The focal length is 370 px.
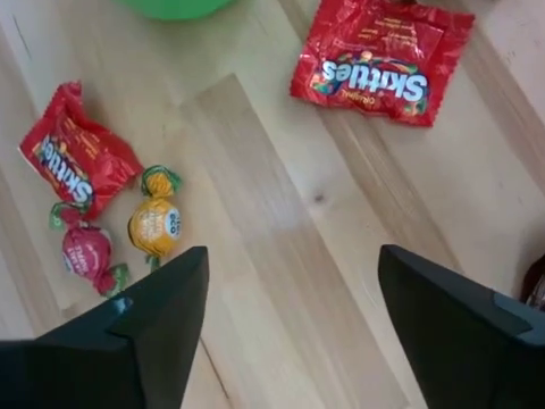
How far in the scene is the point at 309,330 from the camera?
0.212 meters

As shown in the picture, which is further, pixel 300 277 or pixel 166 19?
pixel 166 19

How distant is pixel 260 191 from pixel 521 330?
0.554 ft

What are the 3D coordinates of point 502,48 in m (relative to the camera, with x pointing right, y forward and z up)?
(0.123, 0.197, 0.084)

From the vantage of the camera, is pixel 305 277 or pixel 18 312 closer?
pixel 305 277

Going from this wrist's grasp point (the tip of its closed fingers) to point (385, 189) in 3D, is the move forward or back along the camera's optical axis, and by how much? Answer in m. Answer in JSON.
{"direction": "forward", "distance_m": 0.097}

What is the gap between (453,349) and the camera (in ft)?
0.243

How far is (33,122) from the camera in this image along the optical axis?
0.253m

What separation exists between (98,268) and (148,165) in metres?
0.069

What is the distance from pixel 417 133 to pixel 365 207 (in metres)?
0.050

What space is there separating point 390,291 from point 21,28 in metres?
0.301

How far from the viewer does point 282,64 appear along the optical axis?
0.220 m

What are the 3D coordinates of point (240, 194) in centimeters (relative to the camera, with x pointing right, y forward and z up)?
(-1.9, 22.3, 0.6)

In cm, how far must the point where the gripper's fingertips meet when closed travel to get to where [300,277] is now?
10.8

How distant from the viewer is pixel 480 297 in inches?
2.89

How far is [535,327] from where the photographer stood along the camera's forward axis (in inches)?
2.42

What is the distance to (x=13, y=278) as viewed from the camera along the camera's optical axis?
25.2 centimetres

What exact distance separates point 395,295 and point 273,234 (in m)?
0.125

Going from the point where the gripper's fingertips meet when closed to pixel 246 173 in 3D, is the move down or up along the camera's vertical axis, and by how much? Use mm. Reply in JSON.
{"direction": "up", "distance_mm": 37}

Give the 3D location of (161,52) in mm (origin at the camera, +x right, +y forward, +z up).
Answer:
(-71, 236, 97)

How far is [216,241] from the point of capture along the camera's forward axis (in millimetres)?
225

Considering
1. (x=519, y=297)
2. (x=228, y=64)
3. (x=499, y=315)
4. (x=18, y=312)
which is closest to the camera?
(x=499, y=315)

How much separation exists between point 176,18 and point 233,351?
0.210 metres

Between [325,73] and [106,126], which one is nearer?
[325,73]

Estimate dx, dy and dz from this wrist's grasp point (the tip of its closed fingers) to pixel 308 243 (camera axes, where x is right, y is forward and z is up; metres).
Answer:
(0.011, 0.105, -0.005)

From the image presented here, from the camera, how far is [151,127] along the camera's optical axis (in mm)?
235

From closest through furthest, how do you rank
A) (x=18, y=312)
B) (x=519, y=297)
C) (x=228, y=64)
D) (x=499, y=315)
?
(x=499, y=315)
(x=519, y=297)
(x=228, y=64)
(x=18, y=312)
